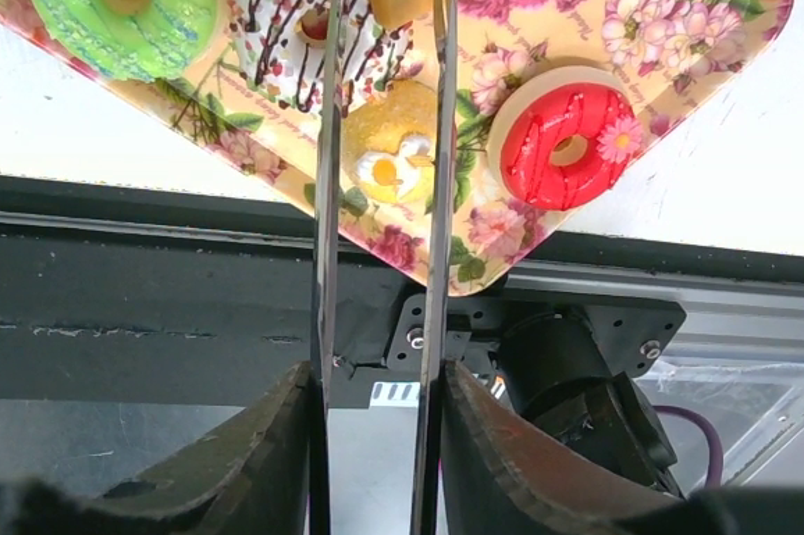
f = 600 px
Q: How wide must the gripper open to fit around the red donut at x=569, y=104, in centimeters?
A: 6.2 centimetres
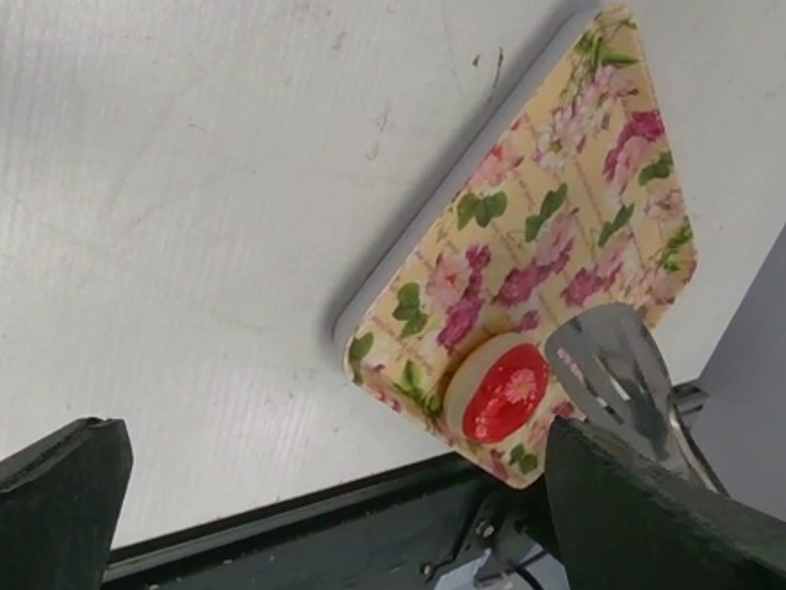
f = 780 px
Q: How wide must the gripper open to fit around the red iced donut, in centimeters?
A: 6.5 centimetres
